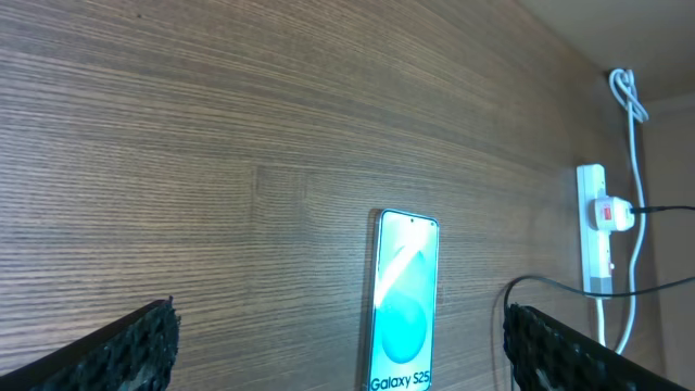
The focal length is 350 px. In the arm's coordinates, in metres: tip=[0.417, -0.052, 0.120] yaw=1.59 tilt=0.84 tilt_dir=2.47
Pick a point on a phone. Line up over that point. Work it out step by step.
Phone: at (406, 238)
Spot straight below the gripper: (208, 282)
Error right in the image ~ 0.154 m
Error up in the image ~ 0.030 m
Image right, in the arm's axes = (cos(yaw), sin(yaw)) = (cos(1.59), sin(1.59)) = (-0.019, 1.000)
Image up, in the arm's axes = (-sin(yaw), cos(yaw)) = (-1.000, -0.019)
Move = error right * image right + error up * image up = 0.154 * (-0.019, 1.000) + 0.030 * (-1.000, -0.019) = (-0.033, 0.153) m
Goal = tip + move = (0.417, -0.052) + (-0.033, 0.153) = (0.384, 0.101) m
Distance to move = sqrt((-0.033)**2 + 0.153**2) = 0.157 m
Already lined up (within 0.02 m)? 0.157 >= 0.02, so no
